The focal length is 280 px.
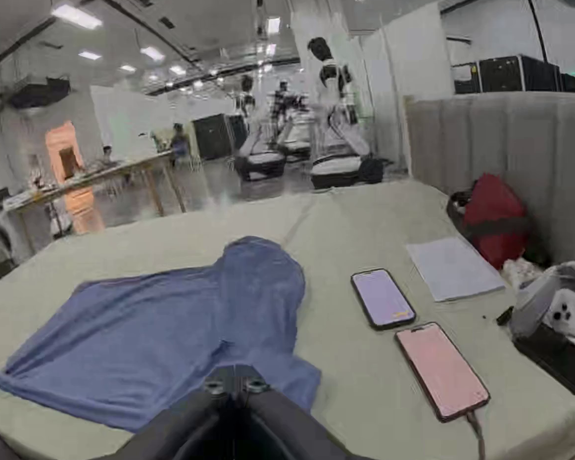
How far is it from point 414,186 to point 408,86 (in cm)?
235.3

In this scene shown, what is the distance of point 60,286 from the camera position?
2.264 ft

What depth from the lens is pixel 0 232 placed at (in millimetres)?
1837

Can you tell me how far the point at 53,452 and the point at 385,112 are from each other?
407.8 centimetres

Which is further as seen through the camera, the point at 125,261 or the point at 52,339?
the point at 125,261

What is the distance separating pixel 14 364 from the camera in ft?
1.100

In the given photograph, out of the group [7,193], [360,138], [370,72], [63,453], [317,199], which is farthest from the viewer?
[7,193]

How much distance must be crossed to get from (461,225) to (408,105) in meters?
0.667

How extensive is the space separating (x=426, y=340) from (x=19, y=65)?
9.270 meters

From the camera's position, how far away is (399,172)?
10.793 ft

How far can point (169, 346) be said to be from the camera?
41.2 cm

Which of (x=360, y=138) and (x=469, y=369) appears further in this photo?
(x=360, y=138)

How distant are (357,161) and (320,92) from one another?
72.4 cm

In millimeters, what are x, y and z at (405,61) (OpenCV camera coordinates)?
(1362, -1843, 2617)

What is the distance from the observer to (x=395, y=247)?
0.649 metres

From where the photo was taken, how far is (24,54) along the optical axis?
4198mm

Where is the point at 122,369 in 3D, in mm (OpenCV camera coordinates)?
(-262, 229, 362)

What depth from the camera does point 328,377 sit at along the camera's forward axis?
0.345 metres

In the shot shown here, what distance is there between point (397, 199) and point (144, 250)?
0.908 meters

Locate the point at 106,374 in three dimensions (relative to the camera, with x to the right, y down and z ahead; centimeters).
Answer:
(-29.1, 23.9, 35.1)

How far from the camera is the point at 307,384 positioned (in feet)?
1.014

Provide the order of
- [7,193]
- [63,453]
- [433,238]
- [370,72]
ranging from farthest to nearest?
[7,193]
[370,72]
[433,238]
[63,453]
